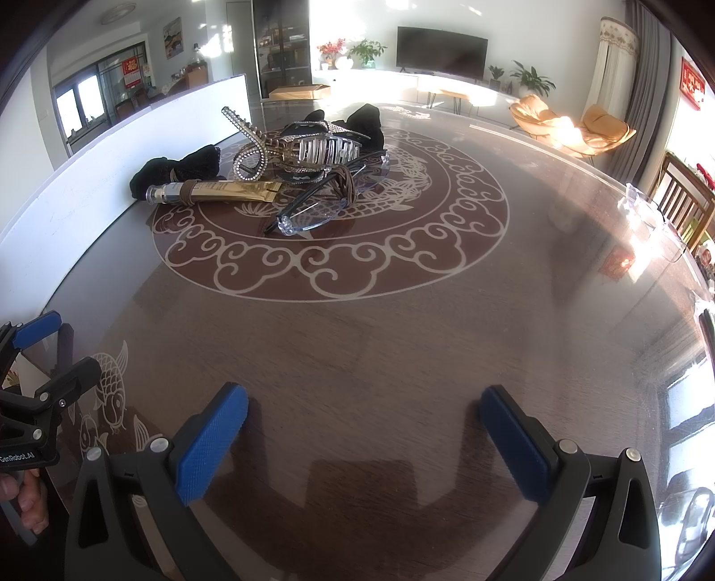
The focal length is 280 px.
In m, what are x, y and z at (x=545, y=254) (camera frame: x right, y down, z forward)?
(0.140, -0.039, 0.173)

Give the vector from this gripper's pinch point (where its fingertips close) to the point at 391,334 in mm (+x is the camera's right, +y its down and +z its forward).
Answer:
(13, -23, 4)

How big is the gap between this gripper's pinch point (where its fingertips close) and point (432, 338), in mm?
40

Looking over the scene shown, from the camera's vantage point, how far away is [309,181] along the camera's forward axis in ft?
0.680

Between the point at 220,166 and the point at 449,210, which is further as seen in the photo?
the point at 220,166

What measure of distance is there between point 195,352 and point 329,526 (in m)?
0.107

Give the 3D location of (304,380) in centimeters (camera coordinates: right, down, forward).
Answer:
(-2.6, 3.3, 11.9)

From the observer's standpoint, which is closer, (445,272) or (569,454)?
(569,454)

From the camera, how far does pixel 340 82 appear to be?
223.8 centimetres

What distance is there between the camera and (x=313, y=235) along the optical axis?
0.585ft

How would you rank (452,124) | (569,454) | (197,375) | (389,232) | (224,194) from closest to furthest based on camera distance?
(569,454)
(197,375)
(389,232)
(224,194)
(452,124)

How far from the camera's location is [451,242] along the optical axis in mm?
175

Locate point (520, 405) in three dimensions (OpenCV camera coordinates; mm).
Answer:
(75, 47, 109)

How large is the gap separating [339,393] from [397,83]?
297.5 cm

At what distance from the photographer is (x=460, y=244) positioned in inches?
6.87

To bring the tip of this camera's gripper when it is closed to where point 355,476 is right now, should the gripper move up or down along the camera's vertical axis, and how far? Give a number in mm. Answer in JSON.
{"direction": "down", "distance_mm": 31}

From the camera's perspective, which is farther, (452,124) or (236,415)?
(452,124)

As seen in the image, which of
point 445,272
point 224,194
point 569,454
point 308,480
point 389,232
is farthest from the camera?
point 224,194

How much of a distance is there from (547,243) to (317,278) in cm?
18.1

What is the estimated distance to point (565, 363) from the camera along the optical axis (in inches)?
4.75

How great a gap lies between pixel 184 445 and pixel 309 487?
53 mm

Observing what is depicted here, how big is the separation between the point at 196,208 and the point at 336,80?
122.53 inches

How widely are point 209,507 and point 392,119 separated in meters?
0.493

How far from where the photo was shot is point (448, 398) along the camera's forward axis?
113 mm

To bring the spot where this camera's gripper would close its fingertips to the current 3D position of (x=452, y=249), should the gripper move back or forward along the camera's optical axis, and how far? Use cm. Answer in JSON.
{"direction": "forward", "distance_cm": 4.2}

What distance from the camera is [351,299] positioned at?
0.479ft

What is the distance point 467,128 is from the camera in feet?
1.180
